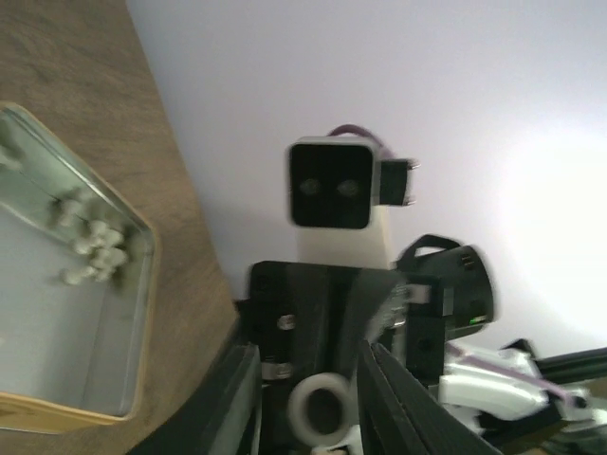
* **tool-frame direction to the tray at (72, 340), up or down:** down
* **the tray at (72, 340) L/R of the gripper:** left
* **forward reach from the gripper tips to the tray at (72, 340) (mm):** 174
